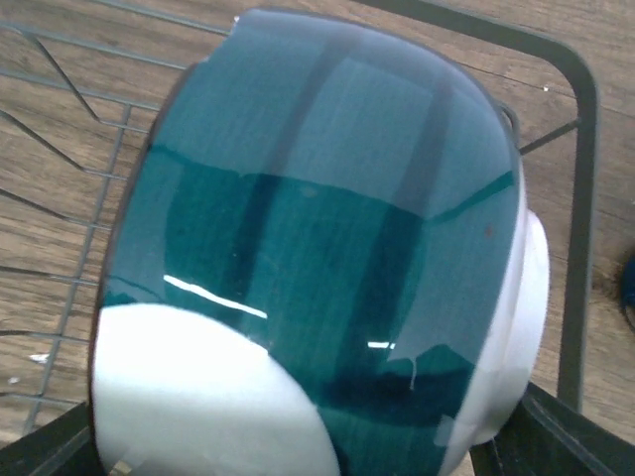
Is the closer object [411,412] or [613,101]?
[411,412]

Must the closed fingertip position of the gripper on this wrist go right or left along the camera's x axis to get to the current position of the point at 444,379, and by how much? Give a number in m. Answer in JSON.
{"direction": "right", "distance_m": 0.017}

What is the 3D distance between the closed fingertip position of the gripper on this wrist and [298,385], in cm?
4.7

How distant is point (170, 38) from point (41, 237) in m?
0.15

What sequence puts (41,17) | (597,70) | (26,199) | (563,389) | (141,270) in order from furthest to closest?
(597,70) → (41,17) → (26,199) → (563,389) → (141,270)

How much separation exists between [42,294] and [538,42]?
0.897ft

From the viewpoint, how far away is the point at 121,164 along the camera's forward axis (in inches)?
9.22

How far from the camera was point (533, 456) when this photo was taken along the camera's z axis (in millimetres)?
64

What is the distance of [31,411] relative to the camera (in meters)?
0.20

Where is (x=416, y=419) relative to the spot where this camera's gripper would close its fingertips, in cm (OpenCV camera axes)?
(1.3, -0.9, -4.1)

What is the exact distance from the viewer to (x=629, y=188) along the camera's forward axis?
0.921 ft

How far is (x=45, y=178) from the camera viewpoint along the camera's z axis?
0.23 meters

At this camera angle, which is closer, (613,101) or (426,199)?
(426,199)

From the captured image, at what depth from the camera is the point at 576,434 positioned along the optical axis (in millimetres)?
58

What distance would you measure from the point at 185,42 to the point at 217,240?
25.1 centimetres

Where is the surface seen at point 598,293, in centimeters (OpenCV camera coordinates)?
(19.4, 3.8, 26.2)

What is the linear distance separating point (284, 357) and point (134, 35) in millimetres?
274

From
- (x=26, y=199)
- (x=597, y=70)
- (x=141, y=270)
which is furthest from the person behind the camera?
(x=597, y=70)

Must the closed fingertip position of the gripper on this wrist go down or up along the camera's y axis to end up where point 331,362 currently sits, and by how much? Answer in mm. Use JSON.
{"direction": "up", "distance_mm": 18}

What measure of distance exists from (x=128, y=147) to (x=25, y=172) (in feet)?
0.20

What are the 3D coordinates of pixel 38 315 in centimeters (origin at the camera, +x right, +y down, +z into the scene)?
(-15.4, 4.3, 21.3)

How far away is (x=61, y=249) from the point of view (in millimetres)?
221

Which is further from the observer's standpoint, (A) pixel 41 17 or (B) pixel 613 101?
(B) pixel 613 101

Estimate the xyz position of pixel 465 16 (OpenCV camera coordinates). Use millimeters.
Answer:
(59, -87, 150)

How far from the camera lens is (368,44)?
60 millimetres

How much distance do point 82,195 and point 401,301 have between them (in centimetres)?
23.3

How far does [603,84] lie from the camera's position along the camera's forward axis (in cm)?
29.5
